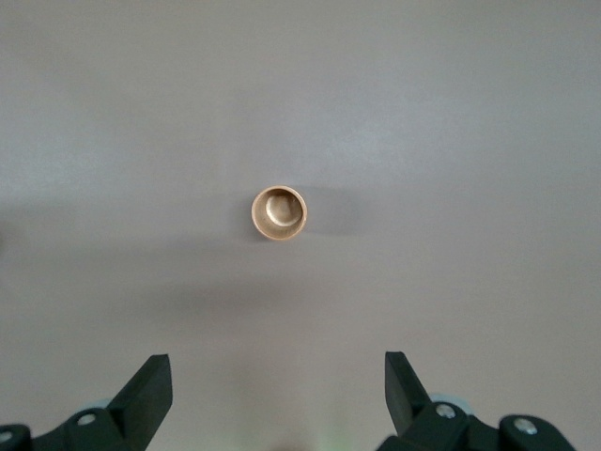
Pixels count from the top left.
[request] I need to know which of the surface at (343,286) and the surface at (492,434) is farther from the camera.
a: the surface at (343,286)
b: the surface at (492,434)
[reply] a: the surface at (343,286)
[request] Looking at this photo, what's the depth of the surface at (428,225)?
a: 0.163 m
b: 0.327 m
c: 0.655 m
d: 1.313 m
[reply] c: 0.655 m
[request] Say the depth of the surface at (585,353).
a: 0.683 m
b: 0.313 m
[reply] a: 0.683 m
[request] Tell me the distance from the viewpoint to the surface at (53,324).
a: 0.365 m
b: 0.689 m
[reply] b: 0.689 m
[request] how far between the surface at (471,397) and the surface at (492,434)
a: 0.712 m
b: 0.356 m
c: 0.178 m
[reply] a: 0.712 m
